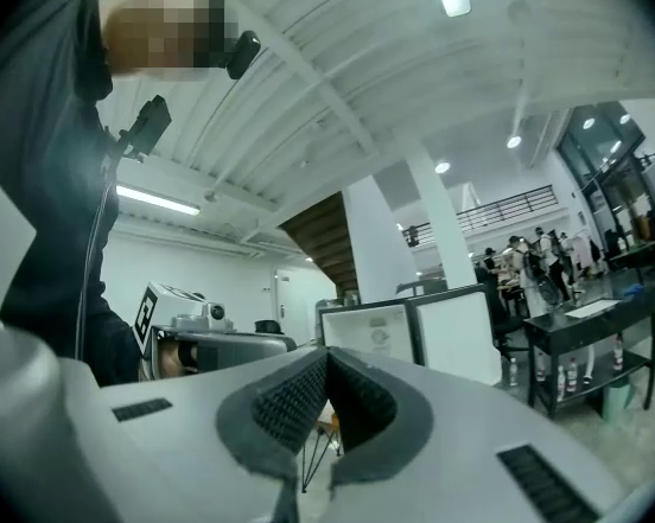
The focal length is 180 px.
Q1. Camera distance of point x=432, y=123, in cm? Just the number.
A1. 146.5

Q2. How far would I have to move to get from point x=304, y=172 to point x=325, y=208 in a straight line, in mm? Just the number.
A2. 703

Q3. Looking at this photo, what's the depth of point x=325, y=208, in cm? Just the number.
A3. 284.3

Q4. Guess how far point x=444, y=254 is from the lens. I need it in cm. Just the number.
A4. 130.0

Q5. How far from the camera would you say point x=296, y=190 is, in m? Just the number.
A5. 2.516

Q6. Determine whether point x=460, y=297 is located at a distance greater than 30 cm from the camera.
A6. yes

